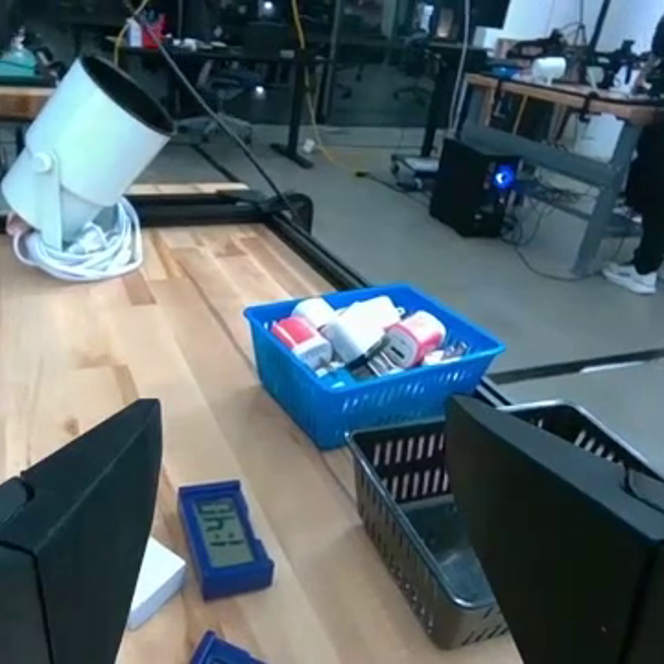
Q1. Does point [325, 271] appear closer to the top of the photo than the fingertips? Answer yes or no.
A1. Yes.

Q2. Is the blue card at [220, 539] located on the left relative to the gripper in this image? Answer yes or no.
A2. Yes.

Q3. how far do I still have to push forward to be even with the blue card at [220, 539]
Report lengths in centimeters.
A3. Roughly 15.2 centimeters.

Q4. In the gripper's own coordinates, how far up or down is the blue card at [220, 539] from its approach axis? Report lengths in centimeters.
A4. Down: 14.9 centimeters.

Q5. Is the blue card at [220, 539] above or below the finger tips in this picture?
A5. Below.

